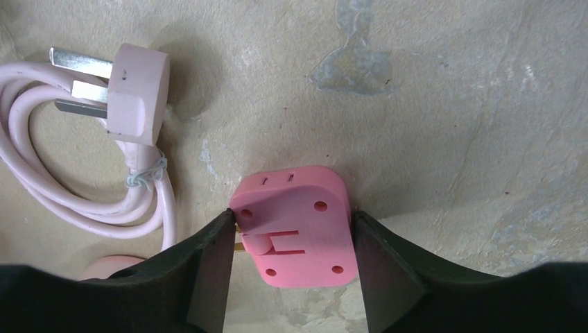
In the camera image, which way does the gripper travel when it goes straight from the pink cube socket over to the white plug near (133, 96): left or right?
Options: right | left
left

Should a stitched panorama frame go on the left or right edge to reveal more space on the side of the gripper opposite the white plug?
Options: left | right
right

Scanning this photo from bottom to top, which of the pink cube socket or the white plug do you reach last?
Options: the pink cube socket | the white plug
the white plug

